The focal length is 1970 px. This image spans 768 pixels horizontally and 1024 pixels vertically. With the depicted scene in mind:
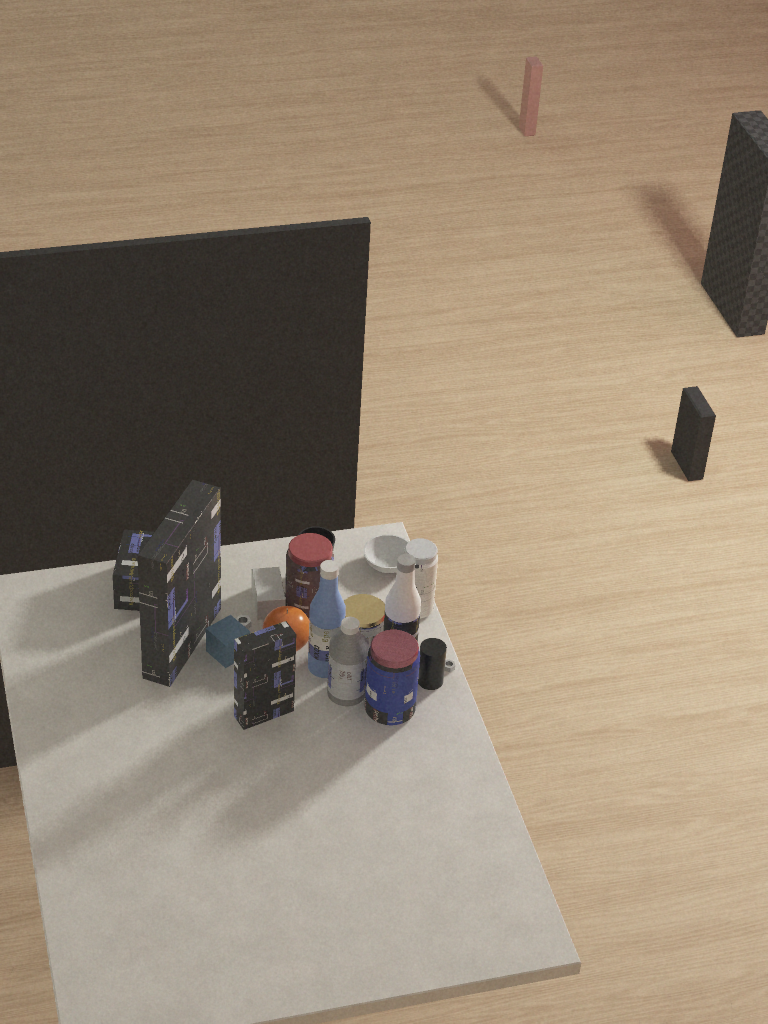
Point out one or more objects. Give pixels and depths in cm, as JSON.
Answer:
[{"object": "box", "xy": [264, 674], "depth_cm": 320.8}, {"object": "bottle", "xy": [324, 618], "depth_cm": 327.9}]

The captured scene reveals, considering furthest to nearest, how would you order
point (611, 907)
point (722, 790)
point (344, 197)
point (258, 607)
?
point (344, 197) > point (722, 790) > point (611, 907) > point (258, 607)

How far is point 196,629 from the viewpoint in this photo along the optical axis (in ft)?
11.10

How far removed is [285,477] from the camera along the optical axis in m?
4.03

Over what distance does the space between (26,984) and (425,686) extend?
3.822 feet

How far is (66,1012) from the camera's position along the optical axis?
283.0 centimetres

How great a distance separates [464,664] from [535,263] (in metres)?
1.77

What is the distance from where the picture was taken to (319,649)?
332.7cm

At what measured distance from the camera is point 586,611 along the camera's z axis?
4.84 meters

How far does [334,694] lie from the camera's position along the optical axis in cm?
331.2

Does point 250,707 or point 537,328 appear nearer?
point 250,707

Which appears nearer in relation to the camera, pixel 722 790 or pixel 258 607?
pixel 258 607

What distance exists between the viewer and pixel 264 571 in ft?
11.48

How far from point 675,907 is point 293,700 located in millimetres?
1272

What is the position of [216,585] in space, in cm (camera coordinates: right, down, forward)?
(-29.1, 12.8, 342.5)

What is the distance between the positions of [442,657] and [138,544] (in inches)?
23.14

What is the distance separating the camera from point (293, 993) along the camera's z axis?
9.432 feet

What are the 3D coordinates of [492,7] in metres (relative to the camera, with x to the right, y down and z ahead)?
(0.403, -1.874, 7.324)
